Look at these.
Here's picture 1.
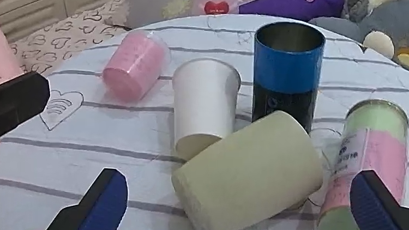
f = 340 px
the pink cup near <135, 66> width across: 59 mm
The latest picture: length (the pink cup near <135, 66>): 87 mm
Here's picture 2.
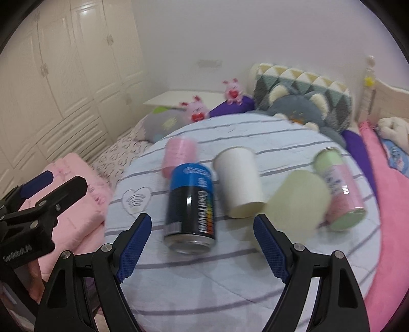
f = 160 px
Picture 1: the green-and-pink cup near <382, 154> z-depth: 247 mm
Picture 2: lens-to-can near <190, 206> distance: 175 mm
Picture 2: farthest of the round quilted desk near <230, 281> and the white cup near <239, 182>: the white cup
